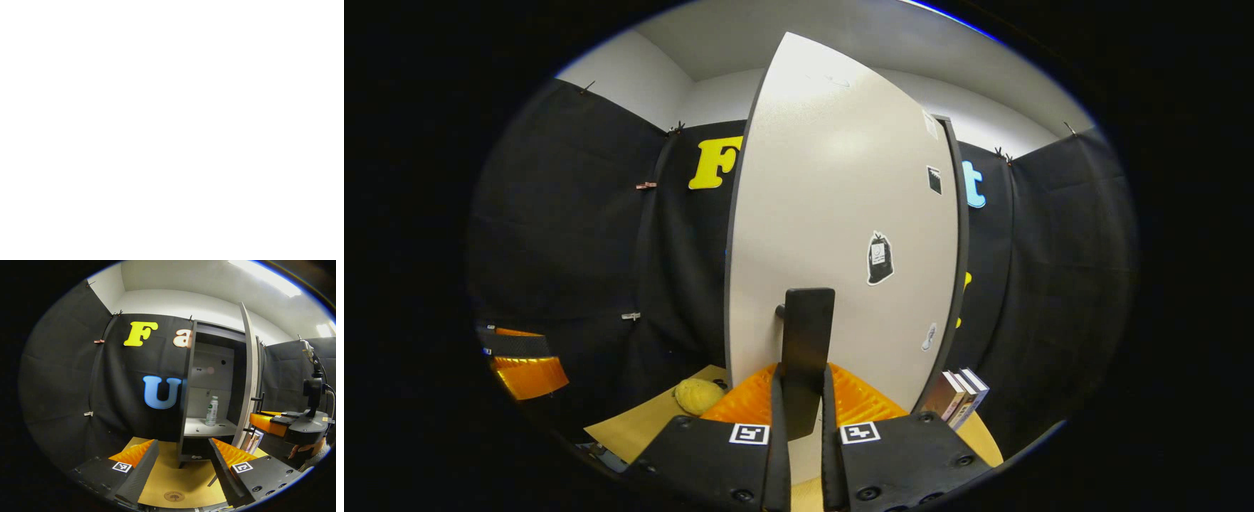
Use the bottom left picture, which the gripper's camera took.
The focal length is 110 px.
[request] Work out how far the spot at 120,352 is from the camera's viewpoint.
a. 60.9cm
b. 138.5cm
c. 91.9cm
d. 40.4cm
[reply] c. 91.9cm
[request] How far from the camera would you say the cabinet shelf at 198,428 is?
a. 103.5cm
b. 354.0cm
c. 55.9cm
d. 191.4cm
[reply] c. 55.9cm
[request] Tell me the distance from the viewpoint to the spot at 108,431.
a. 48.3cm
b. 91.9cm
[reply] b. 91.9cm
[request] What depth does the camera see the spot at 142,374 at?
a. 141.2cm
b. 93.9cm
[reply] b. 93.9cm
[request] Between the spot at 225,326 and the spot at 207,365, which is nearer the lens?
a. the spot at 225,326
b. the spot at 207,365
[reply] a. the spot at 225,326
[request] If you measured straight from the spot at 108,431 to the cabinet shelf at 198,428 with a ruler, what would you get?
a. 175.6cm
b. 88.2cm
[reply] b. 88.2cm
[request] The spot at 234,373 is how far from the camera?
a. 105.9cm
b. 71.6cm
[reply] b. 71.6cm
